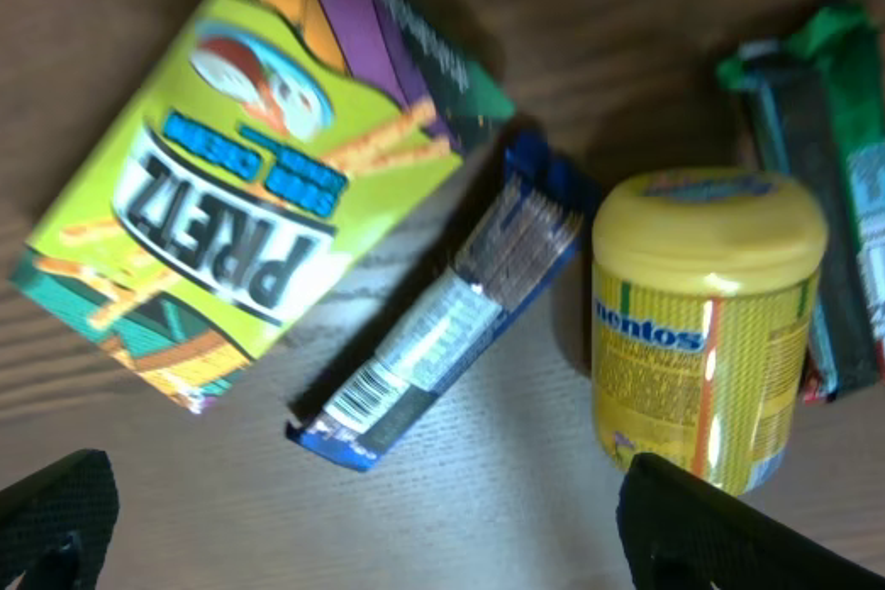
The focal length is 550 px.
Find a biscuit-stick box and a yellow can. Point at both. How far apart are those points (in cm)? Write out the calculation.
Biscuit-stick box: pixel (311, 109), depth ~ 15.1 cm
Yellow can: pixel (709, 234), depth ~ 13.7 cm
Gap in the image plane ~ 10.7 cm
Depth gap = 15.1 - 13.7 = 1.4 cm
Straight-line distance = sqrt(gap in the image plane**2 + depth gap**2) = sqrt(10.7**2 + 1.4**2) = 10.8 cm
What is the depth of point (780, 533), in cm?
6.5
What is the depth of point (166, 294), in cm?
17.7
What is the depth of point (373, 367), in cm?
19.4
